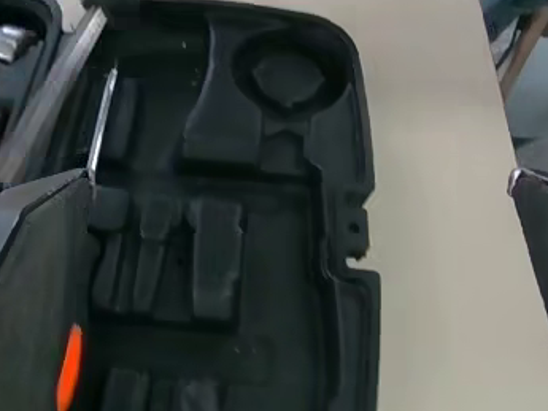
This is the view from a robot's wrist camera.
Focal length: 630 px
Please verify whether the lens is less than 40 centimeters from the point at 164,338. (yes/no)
Yes.
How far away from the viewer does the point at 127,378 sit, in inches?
8.7 inches.
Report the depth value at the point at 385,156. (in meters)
0.285 meters.
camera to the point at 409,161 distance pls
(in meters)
0.285 meters.
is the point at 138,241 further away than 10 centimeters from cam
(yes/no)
Yes.
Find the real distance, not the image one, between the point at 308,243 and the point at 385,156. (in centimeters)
5.7 centimeters.
